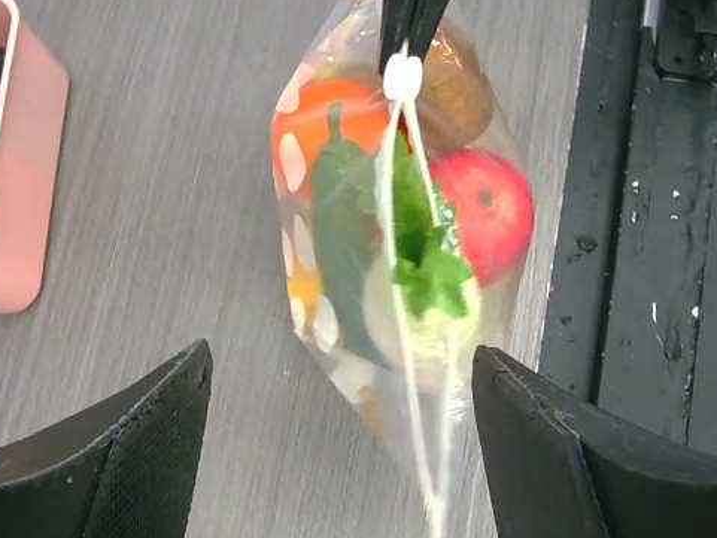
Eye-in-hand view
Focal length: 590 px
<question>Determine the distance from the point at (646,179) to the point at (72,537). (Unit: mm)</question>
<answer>About 444 millimeters</answer>
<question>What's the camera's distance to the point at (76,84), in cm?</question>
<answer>About 50.1 centimeters</answer>
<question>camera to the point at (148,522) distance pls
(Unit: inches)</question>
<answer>About 4.0 inches</answer>
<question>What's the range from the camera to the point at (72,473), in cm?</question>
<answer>About 7.3 centimeters</answer>
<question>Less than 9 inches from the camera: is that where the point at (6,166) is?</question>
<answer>Nope</answer>
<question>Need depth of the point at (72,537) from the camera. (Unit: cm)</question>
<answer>About 7.3 centimeters</answer>
